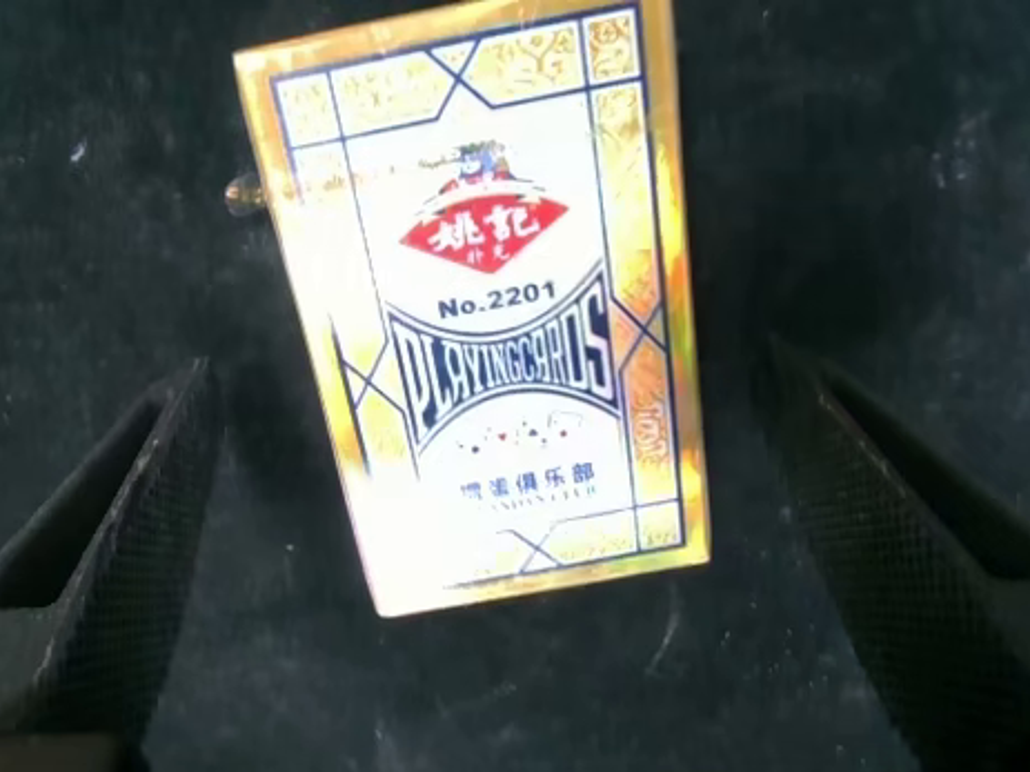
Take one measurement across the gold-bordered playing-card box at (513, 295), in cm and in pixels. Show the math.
Physical size: about 6.0 cm
Edge pixels: (305, 334), (688, 263)
Size in the image = sqrt((688 - 305)^2 + (334 - 263)^2) = 390 px
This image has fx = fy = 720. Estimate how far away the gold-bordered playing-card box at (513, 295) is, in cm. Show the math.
Distance from the camera = focal length * physical size / size in the image = 720 * 6.0 / 390 = 11.1 cm
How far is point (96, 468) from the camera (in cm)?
9.3
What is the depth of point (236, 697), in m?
0.158
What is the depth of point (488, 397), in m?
0.116
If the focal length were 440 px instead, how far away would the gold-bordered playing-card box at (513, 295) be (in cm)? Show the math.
Distance from the camera = focal length * physical size / size in the image = 440 * 6.0 / 390 = 6.8 cm
